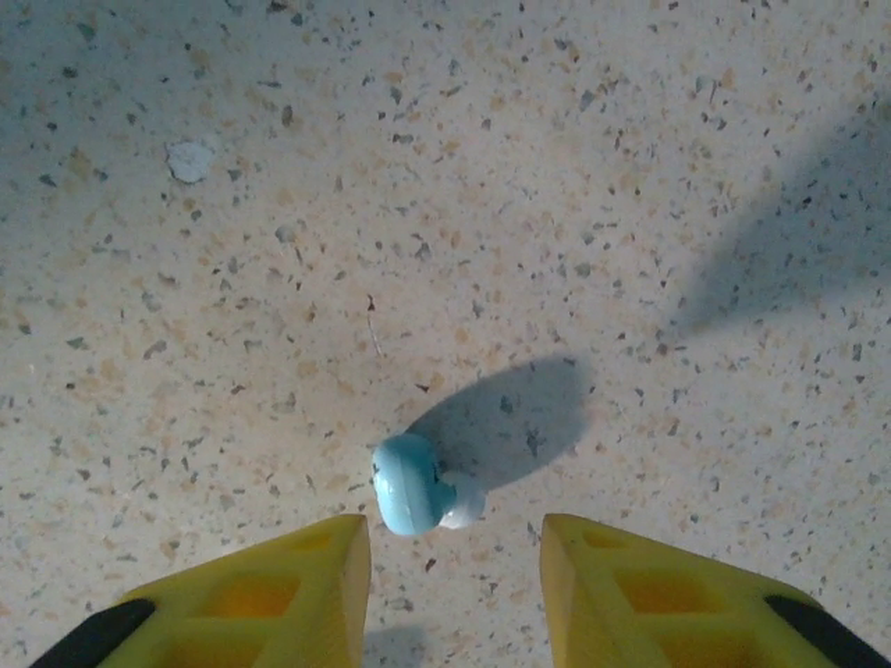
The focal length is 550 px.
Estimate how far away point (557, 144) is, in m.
0.115
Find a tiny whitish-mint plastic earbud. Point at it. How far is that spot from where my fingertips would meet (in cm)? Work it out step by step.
Where the fingertips would meet: pixel (455, 542), depth ≈ 9.3 cm
Tiny whitish-mint plastic earbud: pixel (422, 500), depth ≈ 10.9 cm
Ahead = object depth - fingertip depth = 10.9 - 9.3 = 1.6 cm
Right of the fingertips ≈ -0.6 cm
Down from the fingertips ≈ -0.2 cm
Total distance = √(ahead² + right² + down²) = √(1.6² + (-0.6)² + (-0.2)²) = 1.7 cm
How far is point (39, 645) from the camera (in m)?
0.113
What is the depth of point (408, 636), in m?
0.132
